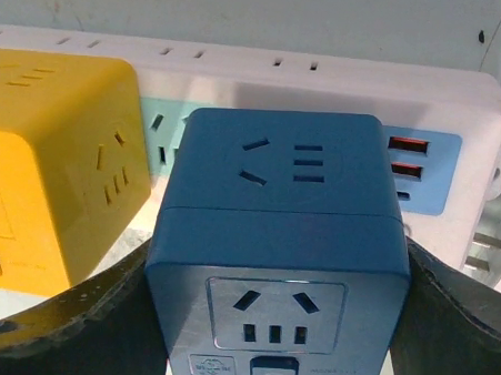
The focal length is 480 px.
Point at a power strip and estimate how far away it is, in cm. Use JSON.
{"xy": [441, 108], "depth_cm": 15.2}
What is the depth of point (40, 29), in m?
0.19
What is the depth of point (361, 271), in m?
0.10
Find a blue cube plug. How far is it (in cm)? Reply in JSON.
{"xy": [278, 273], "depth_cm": 9.8}
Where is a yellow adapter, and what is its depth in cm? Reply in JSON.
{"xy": [0, 147], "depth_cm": 11.9}
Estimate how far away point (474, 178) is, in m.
0.16
